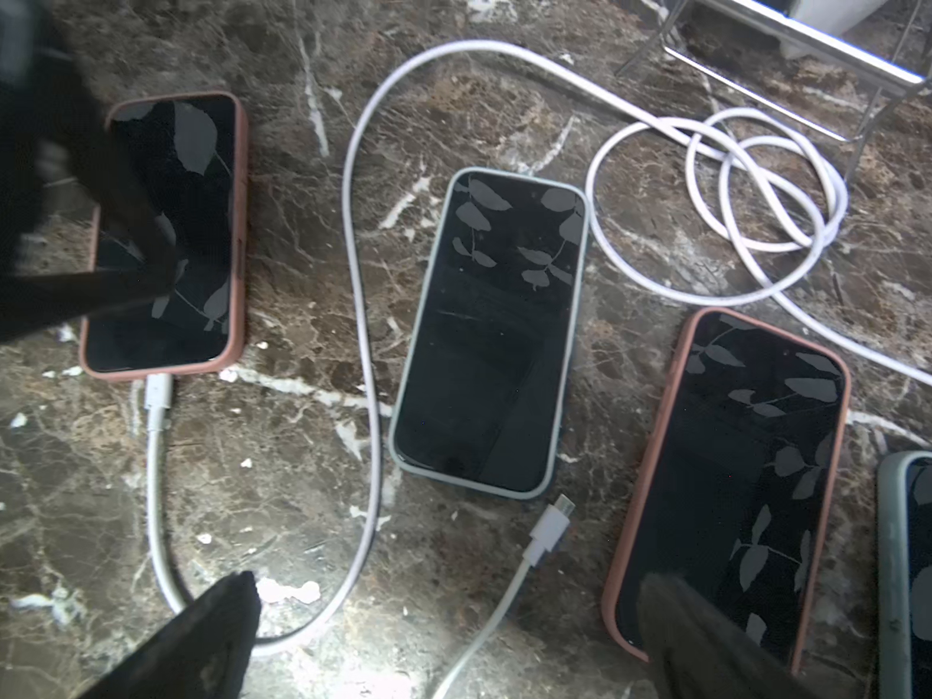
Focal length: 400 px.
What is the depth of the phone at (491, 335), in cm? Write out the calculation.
Real span ~ 14.6 cm
Opposite edges: (464, 485), (521, 175)
Span in pixels = sqrt((521 - 464)**2 + (485 - 175)**2) = 315 px
Depth = focal length * real span / span in pixels = 400 * 14.6 / 315 = 18.5 cm
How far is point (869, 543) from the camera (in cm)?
16.9
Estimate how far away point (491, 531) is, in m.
0.175
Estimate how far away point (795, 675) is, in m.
0.156
